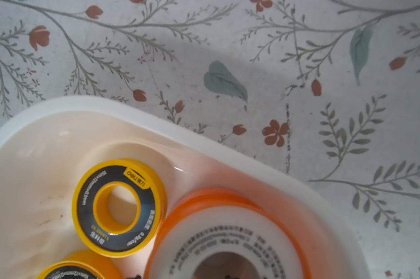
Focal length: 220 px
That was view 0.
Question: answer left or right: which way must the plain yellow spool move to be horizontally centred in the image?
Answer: right

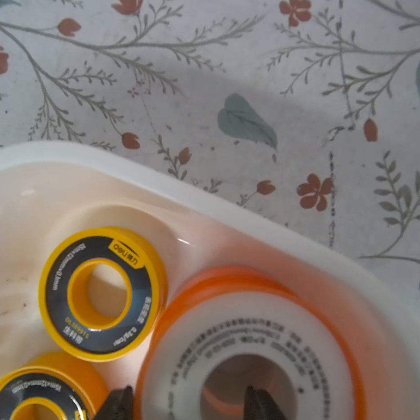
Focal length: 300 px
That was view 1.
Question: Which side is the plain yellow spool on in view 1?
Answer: left

